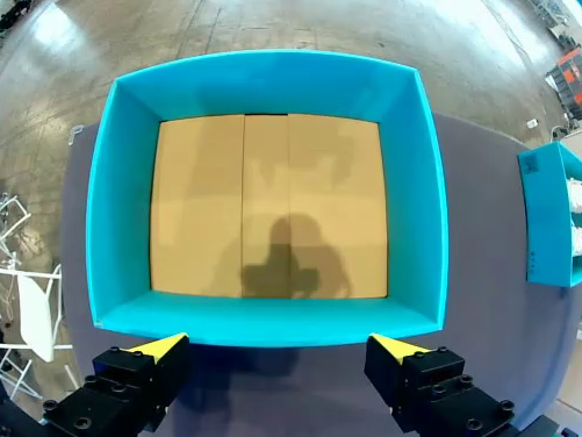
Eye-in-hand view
**What's the camera depth reading for the spot at pixel [447, 128] in cm? No need to be exact. Return JSON.**
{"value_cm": 38}

**In this picture, how far from the camera is the spot at pixel [368, 167] in cm? No need to be exact. Return JSON.**
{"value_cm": 35}

**What distance separates the spot at pixel [382, 105] from the spot at pixel [368, 167] in cm? No need to be exact. Return JSON.**
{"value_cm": 10}

**Which one's nearer, the spot at pixel [114, 329] or the spot at pixel [222, 123]? Return JSON.**
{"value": "spot at pixel [114, 329]"}

**Tell me the distance from the viewpoint to the spot at pixel [144, 267]. Measure in cm. No need to be exact. Return JSON.**
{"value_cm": 31}

**If you stretched a string from the spot at pixel [222, 123] straight to the spot at pixel [114, 329], how long would it be in cm? No need to be exact. Return JSON.**
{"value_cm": 31}

**Tell me the distance from the viewpoint to the spot at pixel [203, 277]. Measure in cm. No need to be exact. Return JSON.**
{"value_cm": 33}

